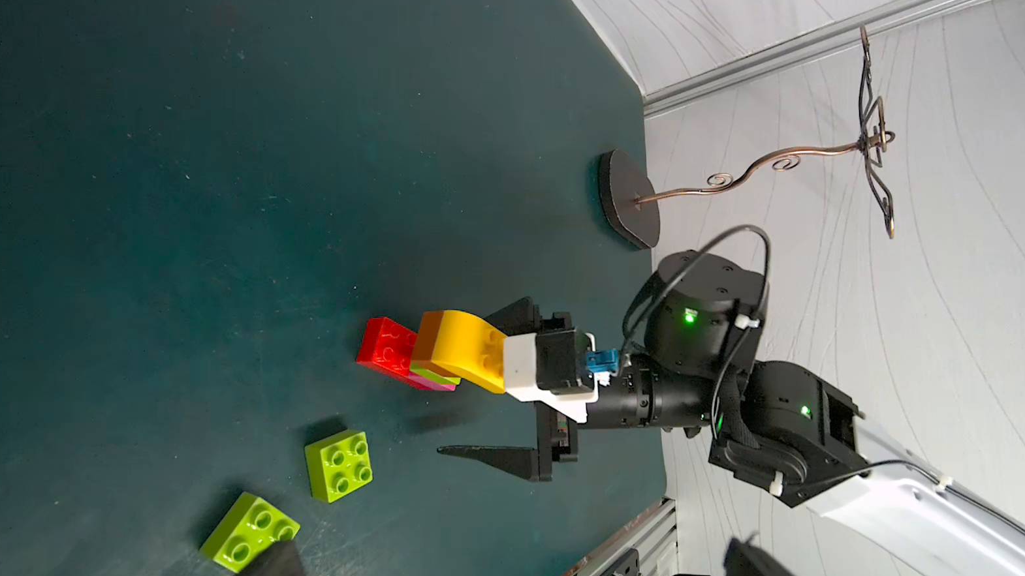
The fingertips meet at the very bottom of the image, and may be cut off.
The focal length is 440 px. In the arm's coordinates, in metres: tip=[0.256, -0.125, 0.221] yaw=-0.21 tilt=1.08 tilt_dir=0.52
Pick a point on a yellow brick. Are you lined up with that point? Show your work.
Yellow brick: at (456, 343)
Spot straight below the gripper: (175, 475)
Error right in the picture ≈ 0.105 m
Error up in the picture ≈ 0.064 m
Picture right, in the arm's axes = (cos(yaw), sin(yaw)) = (cos(-0.21), sin(-0.21)) = (0.978, -0.208)
Picture up, in the arm's axes = (-sin(yaw), cos(yaw)) = (0.208, 0.978)
Move = error right * picture right + error up * picture up = 0.105 * (0.978, -0.208) + 0.064 * (0.208, 0.978) = (0.116, 0.041) m
New position = tip + move = (0.256, -0.125) + (0.116, 0.041) = (0.372, -0.084) m
Length of the move = sqrt(0.116^2 + 0.041^2) = 0.123 m
Lined up (within 0.02 m)? 0.123 >= 0.02, so no
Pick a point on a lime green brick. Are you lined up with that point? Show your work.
Lime green brick: at (252, 525)
Spot straight below the gripper: (175, 475)
Error right in the picture ≈ 0.031 m
Error up in the picture ≈ -0.026 m
Picture right, in the arm's axes = (cos(yaw), sin(yaw)) = (cos(-0.21), sin(-0.21)) = (0.978, -0.208)
Picture up, in the arm's axes = (-sin(yaw), cos(yaw)) = (0.208, 0.978)
Move = error right * picture right + error up * picture up = 0.031 * (0.978, -0.208) + (-0.026) * (0.208, 0.978) = (0.025, -0.032) m
New position = tip + move = (0.256, -0.125) + (0.025, -0.032) = (0.281, -0.157) m
Length of the move = sqrt(0.025^2 + (-0.032)^2) = 0.041 m
Lined up (within 0.02 m)? 0.041 >= 0.02, so no
